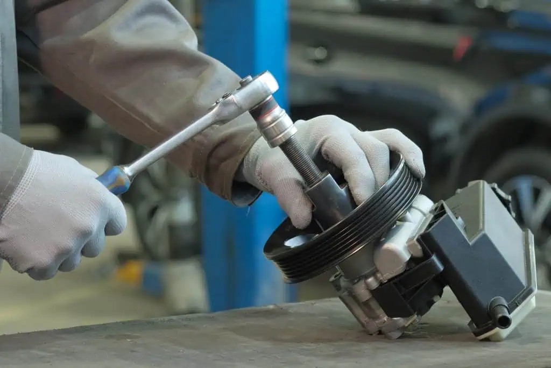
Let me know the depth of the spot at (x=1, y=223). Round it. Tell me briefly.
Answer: Around 82 cm.
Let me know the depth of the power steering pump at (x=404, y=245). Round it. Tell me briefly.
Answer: Around 85 cm.
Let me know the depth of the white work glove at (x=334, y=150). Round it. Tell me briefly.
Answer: Around 88 cm.
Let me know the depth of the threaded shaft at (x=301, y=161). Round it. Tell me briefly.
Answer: Around 85 cm.
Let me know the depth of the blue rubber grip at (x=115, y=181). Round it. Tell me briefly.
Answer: Around 85 cm.
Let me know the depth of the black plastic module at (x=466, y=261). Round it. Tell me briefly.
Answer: Around 85 cm.
